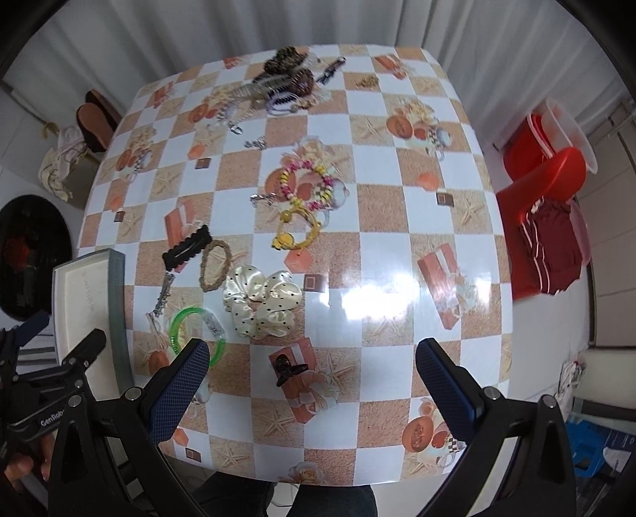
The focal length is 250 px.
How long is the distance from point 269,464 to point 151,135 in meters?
0.592

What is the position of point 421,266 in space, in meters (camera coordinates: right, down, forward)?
(0.134, -0.006, 0.277)

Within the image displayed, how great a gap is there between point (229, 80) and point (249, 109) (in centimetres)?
13.3

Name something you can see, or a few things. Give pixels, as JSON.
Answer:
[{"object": "beaded bracelet", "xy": [308, 183]}, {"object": "scrunchie", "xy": [260, 302]}]

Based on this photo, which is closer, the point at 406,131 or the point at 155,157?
the point at 406,131

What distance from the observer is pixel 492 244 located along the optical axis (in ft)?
0.870

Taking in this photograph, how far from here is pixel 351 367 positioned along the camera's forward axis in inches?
10.33

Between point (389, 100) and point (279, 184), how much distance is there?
0.819 ft

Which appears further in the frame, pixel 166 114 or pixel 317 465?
pixel 166 114

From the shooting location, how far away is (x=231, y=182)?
1.033 ft

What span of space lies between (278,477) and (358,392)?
0.545 ft

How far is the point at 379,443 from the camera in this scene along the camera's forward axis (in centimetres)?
24.0

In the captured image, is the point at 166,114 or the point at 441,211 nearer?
the point at 441,211

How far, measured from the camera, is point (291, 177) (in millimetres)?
309

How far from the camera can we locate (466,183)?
28.5cm

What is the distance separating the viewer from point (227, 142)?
330 mm

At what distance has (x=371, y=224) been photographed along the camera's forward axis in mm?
290

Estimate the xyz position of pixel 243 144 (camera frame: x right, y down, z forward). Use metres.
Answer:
(-0.103, -0.192, 0.326)
